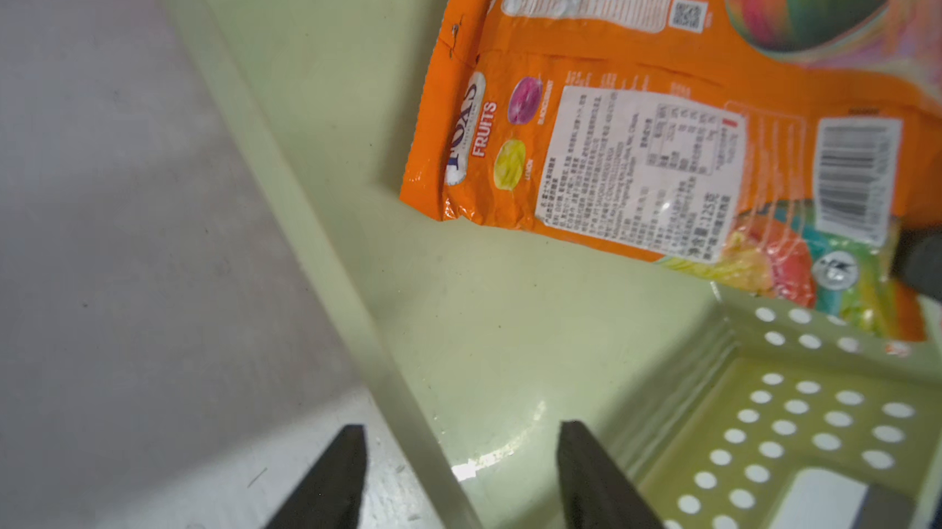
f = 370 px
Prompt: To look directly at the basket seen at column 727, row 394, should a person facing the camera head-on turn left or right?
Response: Left.

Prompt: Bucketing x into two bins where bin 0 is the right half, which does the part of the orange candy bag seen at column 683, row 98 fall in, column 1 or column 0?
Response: Column 0.

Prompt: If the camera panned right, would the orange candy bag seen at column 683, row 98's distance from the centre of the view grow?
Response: No.

